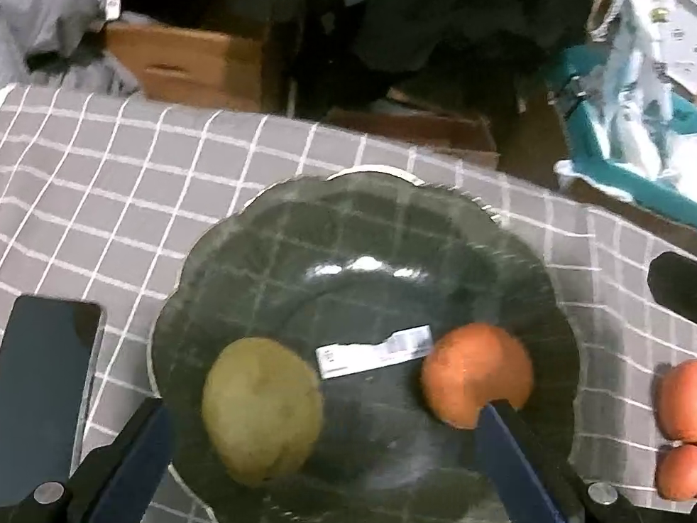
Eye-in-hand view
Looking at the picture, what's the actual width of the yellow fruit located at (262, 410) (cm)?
Looks like 6.2 centimeters.

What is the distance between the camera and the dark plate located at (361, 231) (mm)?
That's 305 millimeters.

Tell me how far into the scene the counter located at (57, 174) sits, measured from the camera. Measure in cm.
Looks like 30.2 centimeters.

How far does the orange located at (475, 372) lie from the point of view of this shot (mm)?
About 220 millimeters.

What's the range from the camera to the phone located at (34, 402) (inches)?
8.8 inches.

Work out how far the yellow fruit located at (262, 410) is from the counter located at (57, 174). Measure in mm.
Looks like 264 millimeters.

